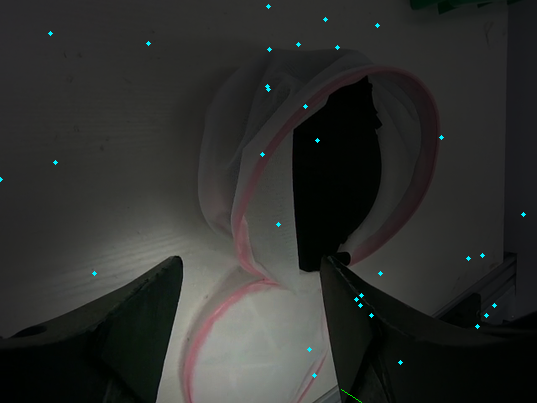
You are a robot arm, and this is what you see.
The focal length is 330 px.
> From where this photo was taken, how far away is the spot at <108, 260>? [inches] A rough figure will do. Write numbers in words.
Nine inches
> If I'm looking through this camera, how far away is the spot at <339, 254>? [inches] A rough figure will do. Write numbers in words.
Ten inches
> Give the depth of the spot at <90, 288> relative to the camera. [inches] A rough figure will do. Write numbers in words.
Nine inches
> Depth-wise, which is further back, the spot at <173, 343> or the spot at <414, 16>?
The spot at <414, 16>
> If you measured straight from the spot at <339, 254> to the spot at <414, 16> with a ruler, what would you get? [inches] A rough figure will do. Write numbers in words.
Fourteen inches
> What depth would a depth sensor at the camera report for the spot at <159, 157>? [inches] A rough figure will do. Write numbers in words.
Nine inches
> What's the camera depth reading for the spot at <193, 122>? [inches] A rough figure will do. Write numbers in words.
Ten inches
